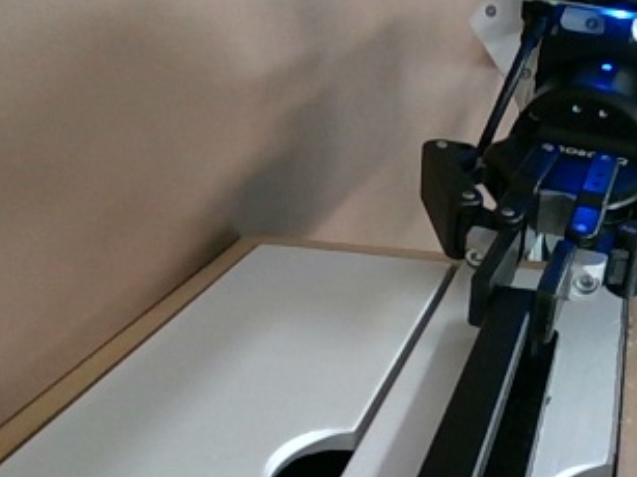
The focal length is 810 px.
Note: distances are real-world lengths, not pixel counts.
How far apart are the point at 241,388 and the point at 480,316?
9.0 cm

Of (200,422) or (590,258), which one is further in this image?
(590,258)

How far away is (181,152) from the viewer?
1.213 ft

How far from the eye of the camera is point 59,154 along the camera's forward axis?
0.968 feet

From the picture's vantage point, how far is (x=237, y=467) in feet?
0.833

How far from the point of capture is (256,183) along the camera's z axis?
44.2 cm

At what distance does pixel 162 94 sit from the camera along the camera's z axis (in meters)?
0.353

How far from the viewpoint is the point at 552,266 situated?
29.0 centimetres

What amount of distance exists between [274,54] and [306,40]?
46 mm

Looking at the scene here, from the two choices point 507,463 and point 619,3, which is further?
point 619,3

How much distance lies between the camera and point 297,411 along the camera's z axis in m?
0.277

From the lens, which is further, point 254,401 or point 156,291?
point 156,291

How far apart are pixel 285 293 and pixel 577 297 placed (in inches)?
5.09

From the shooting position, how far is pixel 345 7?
54.9 cm

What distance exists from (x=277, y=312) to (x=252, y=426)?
79 millimetres

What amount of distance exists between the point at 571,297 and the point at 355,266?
4.45 inches

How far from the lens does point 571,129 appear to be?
0.352m

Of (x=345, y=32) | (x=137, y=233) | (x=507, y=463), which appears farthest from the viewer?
(x=345, y=32)

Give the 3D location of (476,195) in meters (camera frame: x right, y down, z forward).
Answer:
(0.064, -0.017, 0.325)

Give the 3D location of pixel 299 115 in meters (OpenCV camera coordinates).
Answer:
(-0.009, -0.072, 0.490)

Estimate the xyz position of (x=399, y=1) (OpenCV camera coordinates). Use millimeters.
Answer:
(67, -191, 664)

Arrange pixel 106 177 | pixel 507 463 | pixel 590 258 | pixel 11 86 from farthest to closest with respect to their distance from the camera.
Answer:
pixel 106 177 > pixel 590 258 > pixel 11 86 > pixel 507 463

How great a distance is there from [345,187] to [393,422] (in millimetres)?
327
